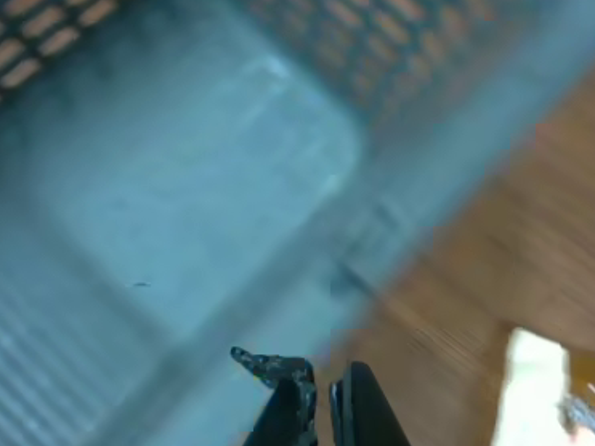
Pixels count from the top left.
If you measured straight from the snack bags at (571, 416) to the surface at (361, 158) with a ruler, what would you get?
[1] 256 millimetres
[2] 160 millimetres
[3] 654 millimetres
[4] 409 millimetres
1
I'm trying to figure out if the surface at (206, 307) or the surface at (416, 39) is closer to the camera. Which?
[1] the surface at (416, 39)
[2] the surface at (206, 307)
1
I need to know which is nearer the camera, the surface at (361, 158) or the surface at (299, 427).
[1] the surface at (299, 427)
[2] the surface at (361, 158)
1
